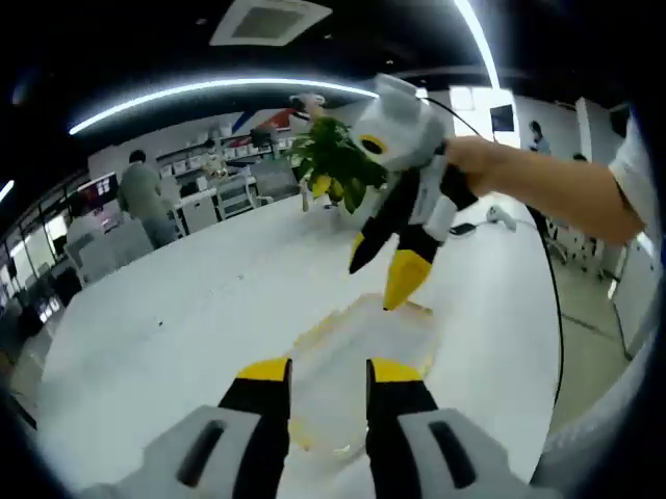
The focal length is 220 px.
The nearer to the camera, of the leafy green plant at 331,161 and the white table at 156,312, is the white table.
In this image, the depth of point 252,124 is roughly 505.0 cm.
The leafy green plant at 331,161 lies at a distance from point 172,156 of about 539.8 cm.
Of point 296,369 and point 160,172, the shallower in depth is point 296,369.
The estimated depth of point 498,254 from the camera is 42.4 cm.
Of point 296,375 and point 459,106, the camera is closer to point 296,375.
The z-distance from the camera to point 172,156 is 378.4 cm.
